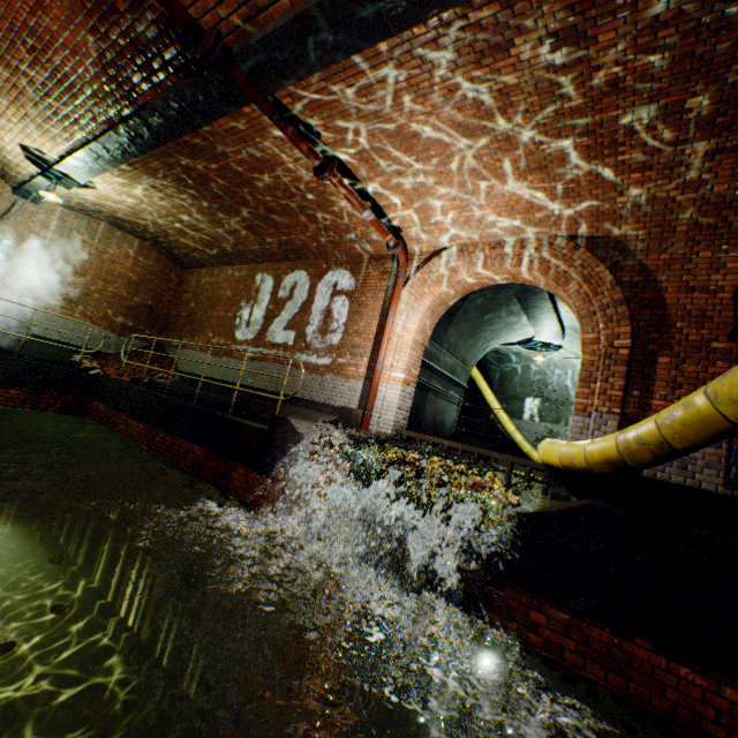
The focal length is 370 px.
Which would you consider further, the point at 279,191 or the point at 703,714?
the point at 279,191

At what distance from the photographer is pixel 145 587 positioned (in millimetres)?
7035

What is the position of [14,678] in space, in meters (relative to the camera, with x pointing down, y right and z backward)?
(5.13, -5.88, -6.12)

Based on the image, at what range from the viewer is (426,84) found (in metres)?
4.47

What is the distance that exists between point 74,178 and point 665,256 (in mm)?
11906

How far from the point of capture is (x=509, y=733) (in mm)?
3508

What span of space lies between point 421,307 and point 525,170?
3.13 m

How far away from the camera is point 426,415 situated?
10.5 m

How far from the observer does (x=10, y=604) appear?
24.8ft

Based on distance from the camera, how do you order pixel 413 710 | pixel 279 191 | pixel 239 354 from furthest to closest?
pixel 239 354
pixel 279 191
pixel 413 710

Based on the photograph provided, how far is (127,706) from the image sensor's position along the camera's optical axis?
574 cm

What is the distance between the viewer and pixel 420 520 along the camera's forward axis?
15.1 feet

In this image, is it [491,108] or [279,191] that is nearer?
[491,108]

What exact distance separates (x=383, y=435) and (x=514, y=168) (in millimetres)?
5184

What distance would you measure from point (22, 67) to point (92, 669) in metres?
10.0

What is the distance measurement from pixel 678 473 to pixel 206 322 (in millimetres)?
12452

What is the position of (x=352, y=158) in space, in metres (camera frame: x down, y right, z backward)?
(-3.57, -0.28, -6.26)

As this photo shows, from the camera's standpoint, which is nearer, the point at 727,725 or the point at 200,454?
the point at 727,725

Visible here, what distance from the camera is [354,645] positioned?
4.74 m

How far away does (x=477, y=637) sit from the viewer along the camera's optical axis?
11.6 ft

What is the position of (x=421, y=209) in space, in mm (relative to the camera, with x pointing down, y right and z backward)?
(-3072, 1009, -7098)

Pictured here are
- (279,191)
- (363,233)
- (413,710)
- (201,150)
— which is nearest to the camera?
(413,710)

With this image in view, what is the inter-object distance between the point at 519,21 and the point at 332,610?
7.05m
